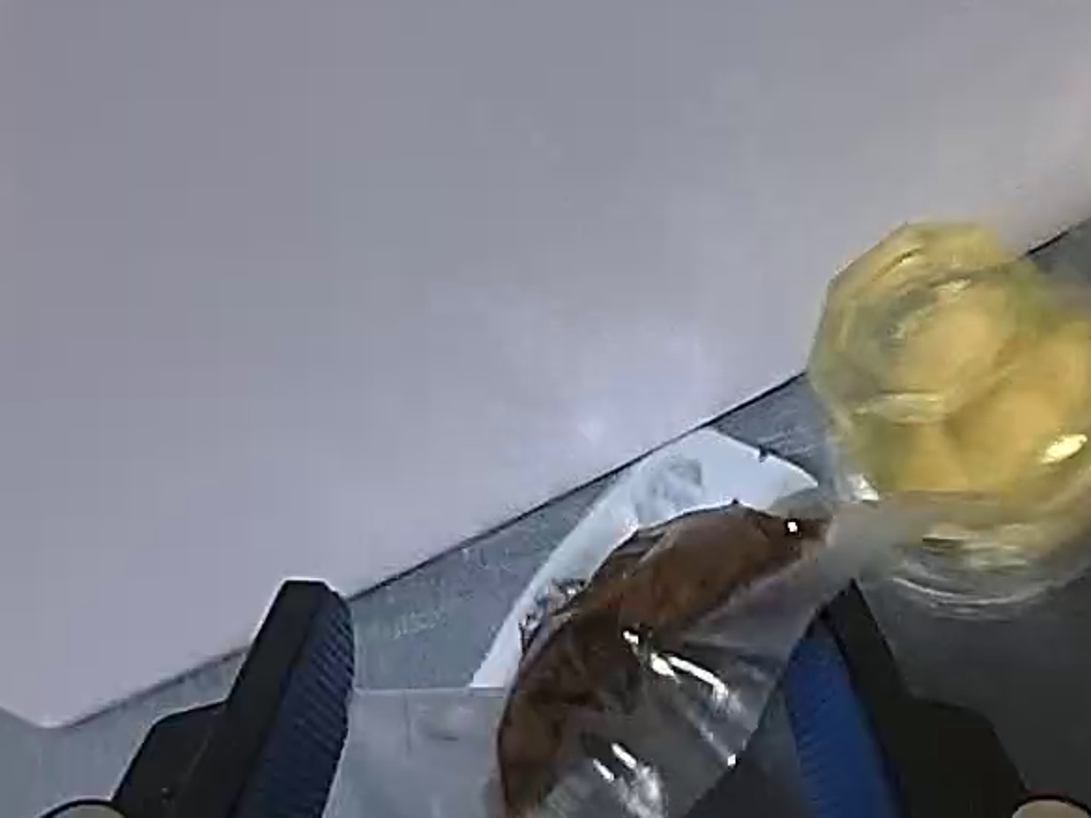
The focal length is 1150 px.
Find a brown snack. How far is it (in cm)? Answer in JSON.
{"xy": [582, 672], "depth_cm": 11.1}
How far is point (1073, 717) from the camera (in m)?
0.114
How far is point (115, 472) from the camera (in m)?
0.160
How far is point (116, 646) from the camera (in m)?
0.196
